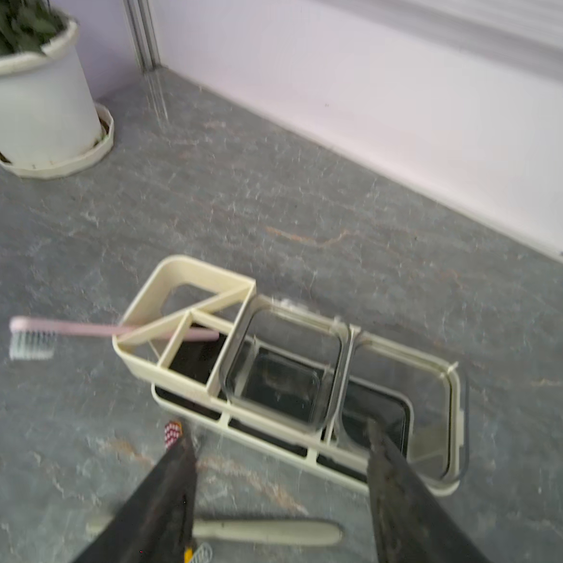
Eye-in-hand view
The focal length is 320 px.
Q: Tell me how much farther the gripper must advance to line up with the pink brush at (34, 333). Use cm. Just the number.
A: 6.8
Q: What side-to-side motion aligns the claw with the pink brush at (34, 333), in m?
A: left 0.123
